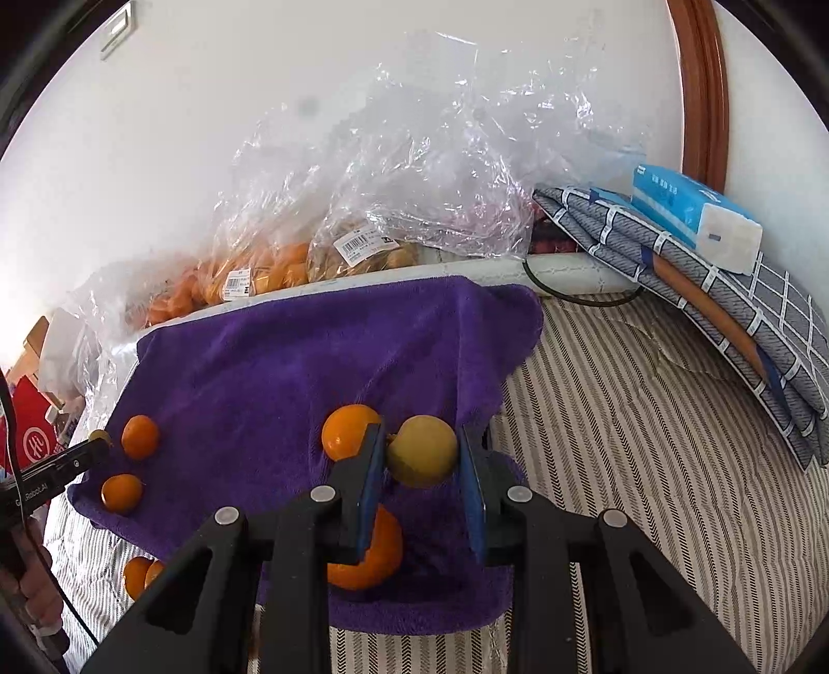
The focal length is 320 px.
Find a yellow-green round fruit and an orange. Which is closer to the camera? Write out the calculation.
Yellow-green round fruit: at (423, 451), depth: about 10.9 cm
Orange: at (347, 431), depth: about 15.5 cm
Compare the depths: 10.9 < 15.5
Closer to the camera: yellow-green round fruit
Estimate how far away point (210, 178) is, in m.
0.30
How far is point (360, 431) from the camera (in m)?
0.15
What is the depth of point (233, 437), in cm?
19.6
